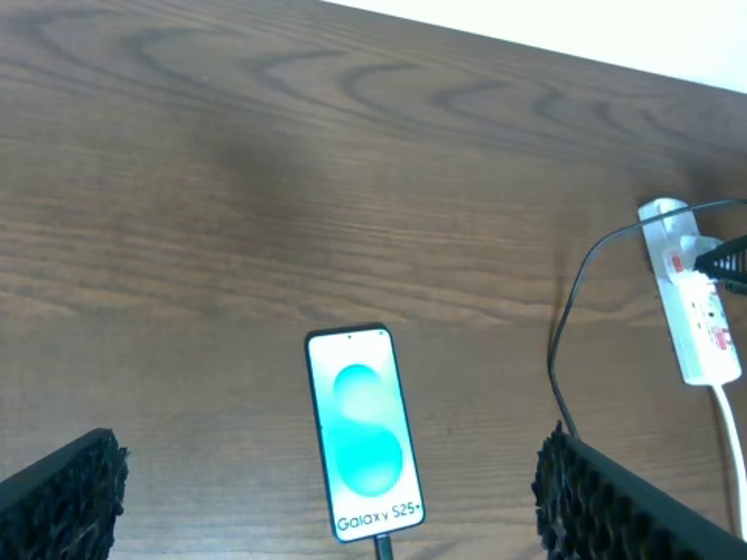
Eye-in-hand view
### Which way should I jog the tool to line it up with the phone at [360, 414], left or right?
The answer is right.

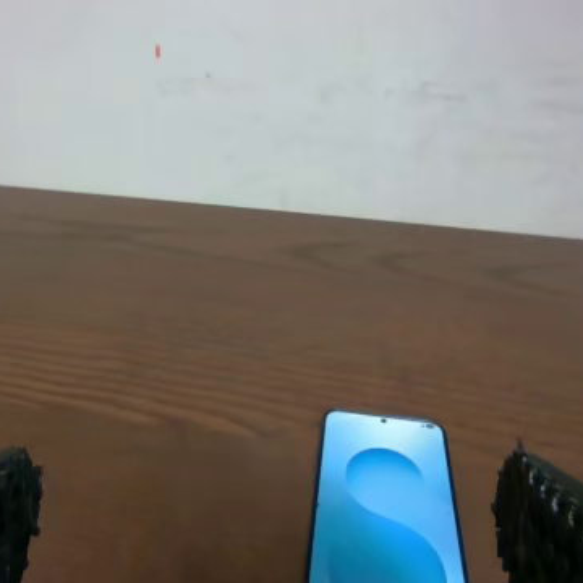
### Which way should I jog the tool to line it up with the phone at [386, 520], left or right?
The answer is right.

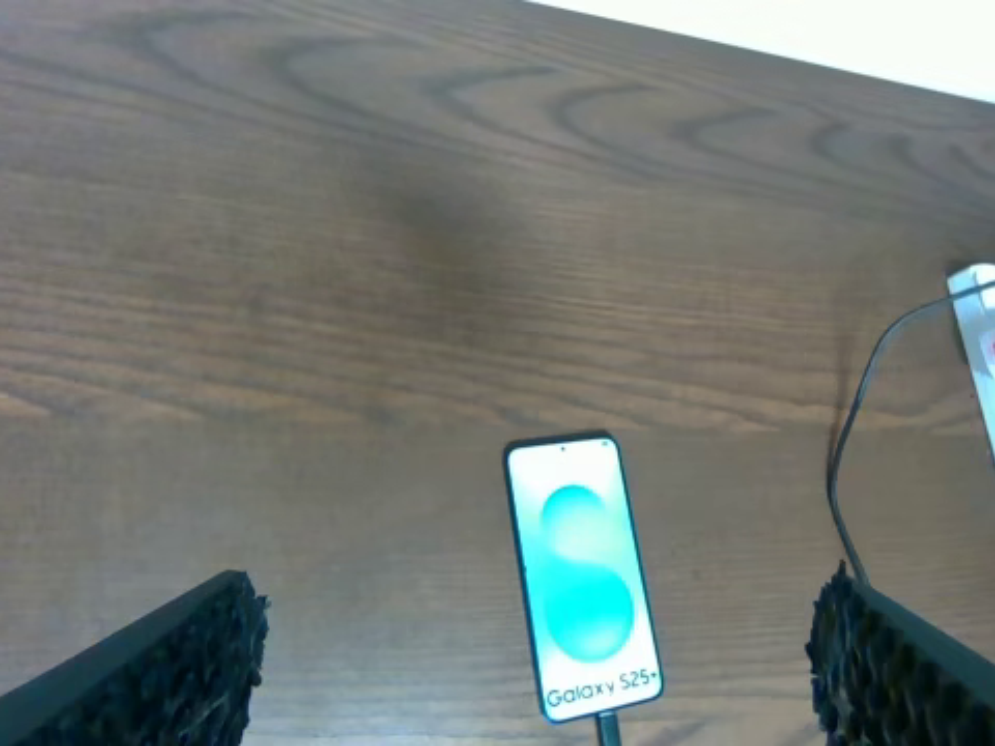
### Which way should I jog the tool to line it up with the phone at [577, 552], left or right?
The answer is right.

